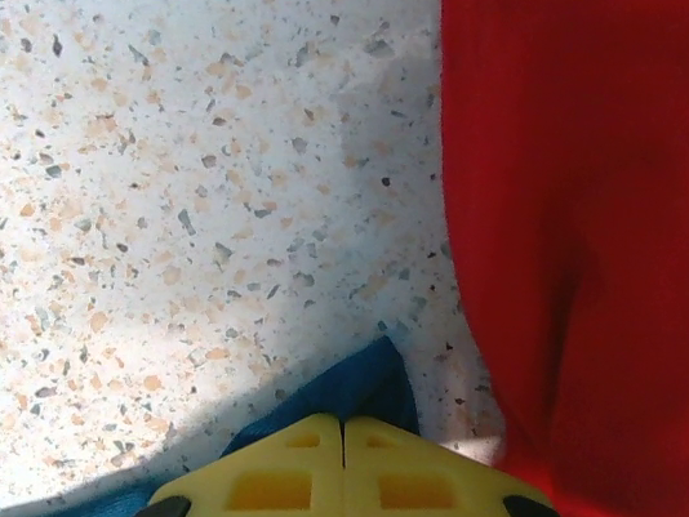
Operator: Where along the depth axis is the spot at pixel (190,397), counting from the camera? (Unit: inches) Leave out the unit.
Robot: 4
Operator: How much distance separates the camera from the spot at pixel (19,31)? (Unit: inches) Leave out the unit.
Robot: 3
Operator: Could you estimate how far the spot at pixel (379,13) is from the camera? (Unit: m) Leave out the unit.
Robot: 0.08
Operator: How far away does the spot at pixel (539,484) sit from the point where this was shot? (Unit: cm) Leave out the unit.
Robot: 9
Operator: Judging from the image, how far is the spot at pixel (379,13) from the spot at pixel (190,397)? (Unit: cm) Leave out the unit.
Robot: 8
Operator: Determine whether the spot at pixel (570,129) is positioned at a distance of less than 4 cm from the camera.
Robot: No.
